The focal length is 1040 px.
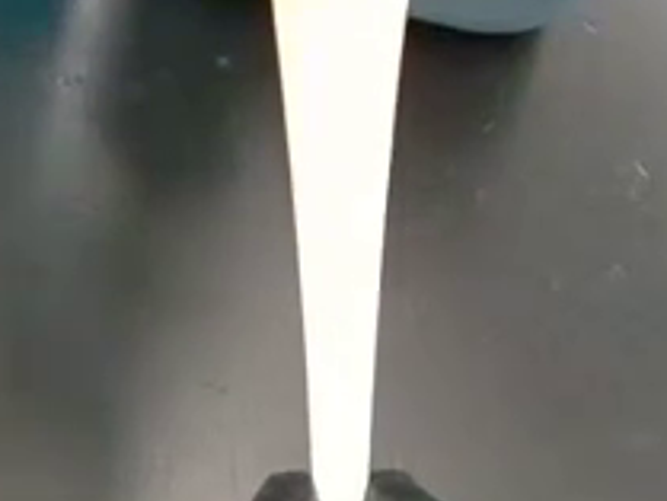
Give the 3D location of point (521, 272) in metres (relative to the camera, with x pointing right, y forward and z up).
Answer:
(0.048, 0.271, -0.006)

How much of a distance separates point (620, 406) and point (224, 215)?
0.358ft

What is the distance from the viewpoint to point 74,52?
10.45 inches

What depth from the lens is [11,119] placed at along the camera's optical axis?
252mm

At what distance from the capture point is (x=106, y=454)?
0.720 feet

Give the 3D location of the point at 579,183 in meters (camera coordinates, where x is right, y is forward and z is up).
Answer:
(0.066, 0.290, 0.017)

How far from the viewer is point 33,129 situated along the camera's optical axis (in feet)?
0.826

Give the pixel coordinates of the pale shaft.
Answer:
[330, 419]

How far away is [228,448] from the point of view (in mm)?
228

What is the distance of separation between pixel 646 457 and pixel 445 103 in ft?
0.352

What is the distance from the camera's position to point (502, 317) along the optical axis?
26.4 cm

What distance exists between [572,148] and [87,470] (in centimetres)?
16.0

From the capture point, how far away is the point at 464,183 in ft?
0.916

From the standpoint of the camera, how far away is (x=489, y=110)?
29.3cm
